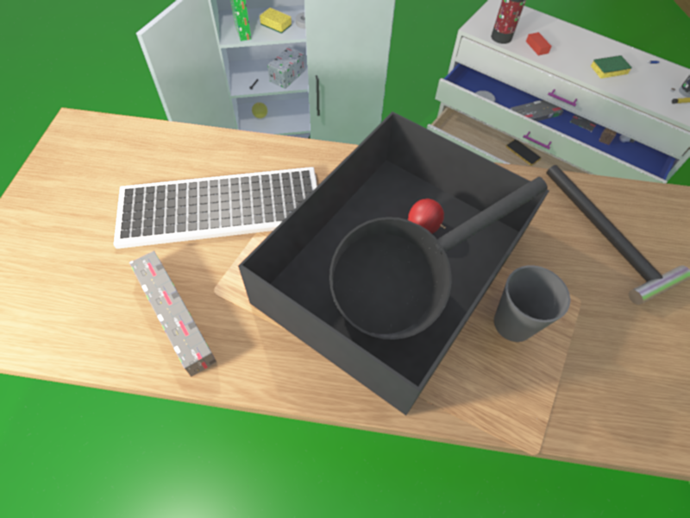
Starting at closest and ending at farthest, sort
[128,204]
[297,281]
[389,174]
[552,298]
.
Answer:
[552,298] → [297,281] → [128,204] → [389,174]

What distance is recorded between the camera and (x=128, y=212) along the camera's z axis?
845 mm

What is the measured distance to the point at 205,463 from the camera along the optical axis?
1447mm

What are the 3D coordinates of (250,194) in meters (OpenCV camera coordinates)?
(-0.173, -0.118, 0.878)

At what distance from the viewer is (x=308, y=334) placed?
0.70 metres

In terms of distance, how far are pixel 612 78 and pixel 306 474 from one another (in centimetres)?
161.9

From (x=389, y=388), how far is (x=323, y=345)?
11.3 cm

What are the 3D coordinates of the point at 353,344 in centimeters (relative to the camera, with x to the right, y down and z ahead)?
(1.1, 11.1, 61.7)

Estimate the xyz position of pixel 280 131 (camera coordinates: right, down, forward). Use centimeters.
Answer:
(-25.5, -50.5, 190.0)

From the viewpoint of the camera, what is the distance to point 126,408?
1.52m

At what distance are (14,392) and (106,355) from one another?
1.11m

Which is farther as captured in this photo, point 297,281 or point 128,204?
point 128,204

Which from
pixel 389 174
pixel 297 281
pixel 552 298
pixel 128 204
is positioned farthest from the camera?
pixel 389 174

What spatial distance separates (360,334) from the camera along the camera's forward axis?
2.463 ft

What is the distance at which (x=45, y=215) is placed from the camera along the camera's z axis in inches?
33.84

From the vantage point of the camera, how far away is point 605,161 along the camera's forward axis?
1.60 metres

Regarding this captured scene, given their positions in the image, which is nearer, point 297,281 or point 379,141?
point 297,281

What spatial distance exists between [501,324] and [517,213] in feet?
0.70

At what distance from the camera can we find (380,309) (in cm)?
74.8

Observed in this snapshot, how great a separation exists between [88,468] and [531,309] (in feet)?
4.49

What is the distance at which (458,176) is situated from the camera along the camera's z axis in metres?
0.86

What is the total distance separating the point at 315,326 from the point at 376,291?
0.14m

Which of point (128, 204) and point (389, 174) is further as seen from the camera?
point (389, 174)
